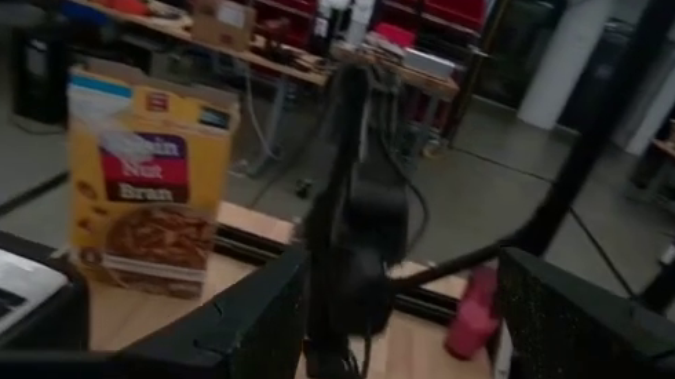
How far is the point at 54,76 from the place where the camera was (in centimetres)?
282.7

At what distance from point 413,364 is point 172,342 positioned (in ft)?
2.445

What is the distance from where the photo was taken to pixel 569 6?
5270 millimetres

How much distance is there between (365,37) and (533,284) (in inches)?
111.18

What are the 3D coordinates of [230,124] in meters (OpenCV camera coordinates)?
(-0.140, -0.085, 0.602)

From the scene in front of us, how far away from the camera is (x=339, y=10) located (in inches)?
102.44

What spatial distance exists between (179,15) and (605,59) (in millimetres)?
5099

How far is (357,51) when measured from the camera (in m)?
2.596

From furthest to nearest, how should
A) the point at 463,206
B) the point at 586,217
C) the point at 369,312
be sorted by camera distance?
1. the point at 586,217
2. the point at 463,206
3. the point at 369,312

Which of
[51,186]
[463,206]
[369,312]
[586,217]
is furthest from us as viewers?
[586,217]

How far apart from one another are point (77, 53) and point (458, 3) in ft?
9.689

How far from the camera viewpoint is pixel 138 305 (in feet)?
2.299

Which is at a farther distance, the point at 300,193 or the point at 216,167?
the point at 300,193

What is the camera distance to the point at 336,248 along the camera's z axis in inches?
18.30

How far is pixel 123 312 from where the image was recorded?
2.230 ft

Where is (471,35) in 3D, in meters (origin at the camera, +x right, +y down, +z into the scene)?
(1.199, -1.374, 3.897)

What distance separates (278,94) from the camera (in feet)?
10.128

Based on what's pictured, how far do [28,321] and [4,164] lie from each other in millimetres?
2456

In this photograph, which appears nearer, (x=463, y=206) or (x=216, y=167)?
(x=216, y=167)

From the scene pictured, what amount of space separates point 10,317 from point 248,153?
297.0 cm

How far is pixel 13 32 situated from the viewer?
2736 mm

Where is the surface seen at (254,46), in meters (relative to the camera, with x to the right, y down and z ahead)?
(-0.510, -0.886, 2.810)

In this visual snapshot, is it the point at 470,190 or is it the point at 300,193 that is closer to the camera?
the point at 300,193
